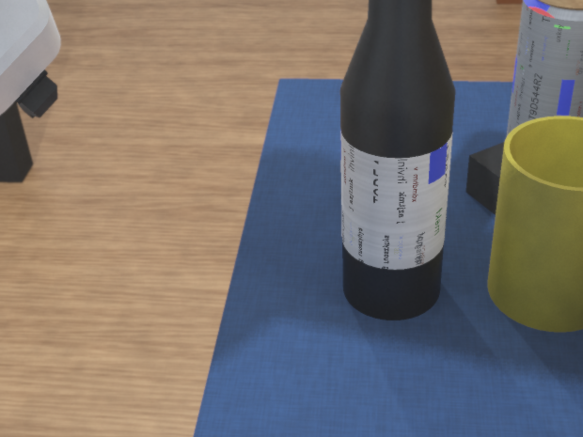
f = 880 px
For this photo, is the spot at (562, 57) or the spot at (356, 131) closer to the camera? the spot at (356, 131)
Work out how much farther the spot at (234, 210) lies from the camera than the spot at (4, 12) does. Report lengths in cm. 144.5cm
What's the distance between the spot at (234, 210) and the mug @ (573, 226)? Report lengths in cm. 138.9cm
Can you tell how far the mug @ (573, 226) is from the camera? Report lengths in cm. 45.5cm
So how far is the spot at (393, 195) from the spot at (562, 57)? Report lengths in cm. 16.6cm
